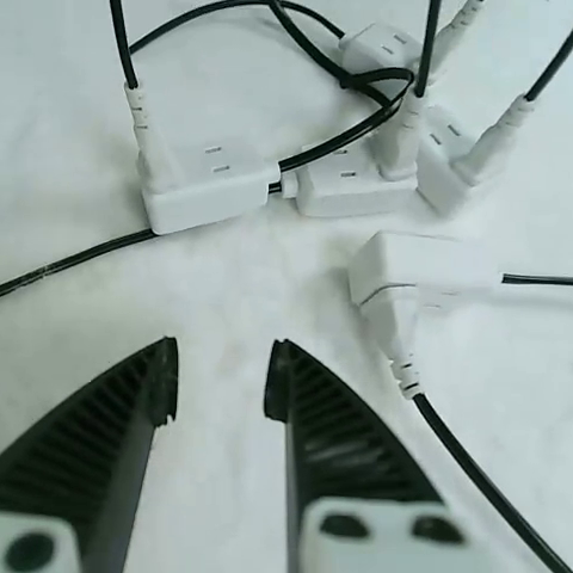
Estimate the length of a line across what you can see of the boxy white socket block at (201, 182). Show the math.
True size ≈ 5.8 cm
Edges: (143, 197), (276, 164)
Size in pixels = sqrt((276 - 143)^2 + (197 - 164)^2) = 137 px
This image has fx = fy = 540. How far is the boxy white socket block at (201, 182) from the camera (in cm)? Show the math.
Distance from the camera = focal length * true size / size in pixels = 540 * 5.8 / 137 = 22.9 cm
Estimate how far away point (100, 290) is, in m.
0.211
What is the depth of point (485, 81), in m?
0.307
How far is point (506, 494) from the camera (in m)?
0.193
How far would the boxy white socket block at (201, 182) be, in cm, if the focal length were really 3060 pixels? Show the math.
Distance from the camera = focal length * true size / size in pixels = 3060 * 5.8 / 137 = 129.5 cm
